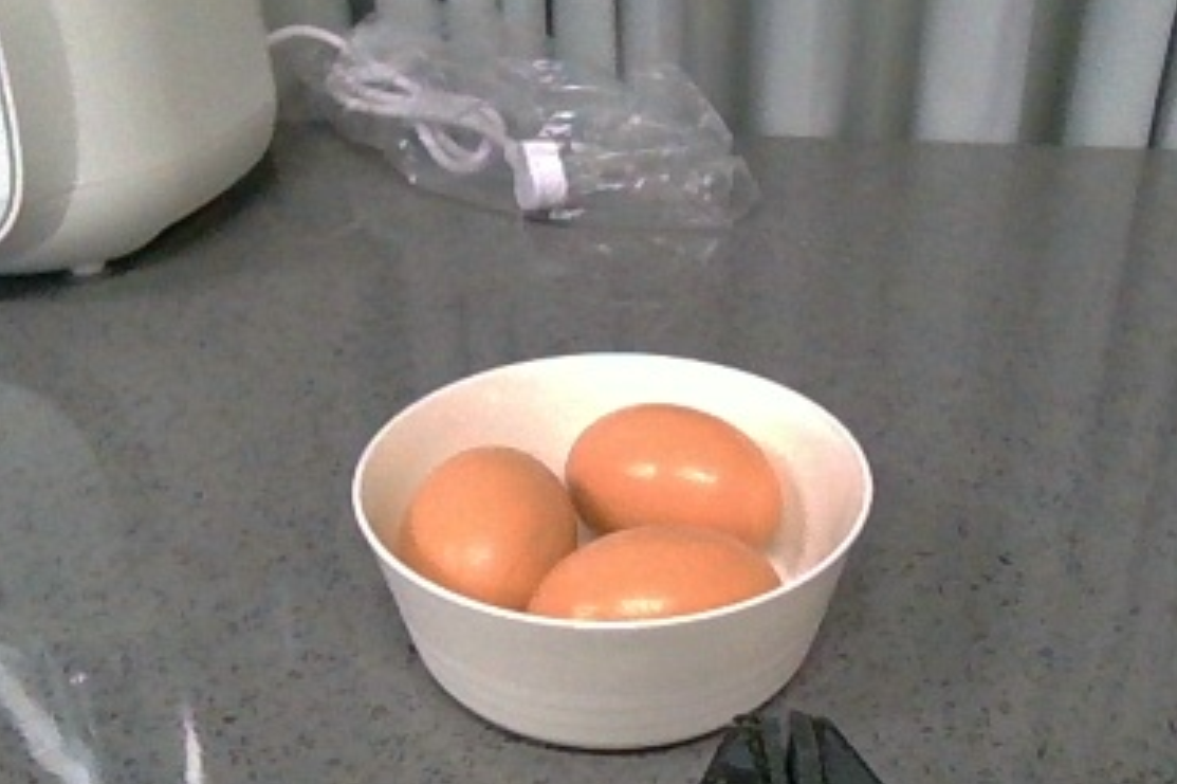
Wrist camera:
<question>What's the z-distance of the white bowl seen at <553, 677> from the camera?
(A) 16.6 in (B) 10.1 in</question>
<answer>B</answer>
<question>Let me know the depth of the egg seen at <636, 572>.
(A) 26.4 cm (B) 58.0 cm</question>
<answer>A</answer>
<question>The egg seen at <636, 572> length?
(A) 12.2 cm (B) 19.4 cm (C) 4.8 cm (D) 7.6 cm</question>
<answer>C</answer>
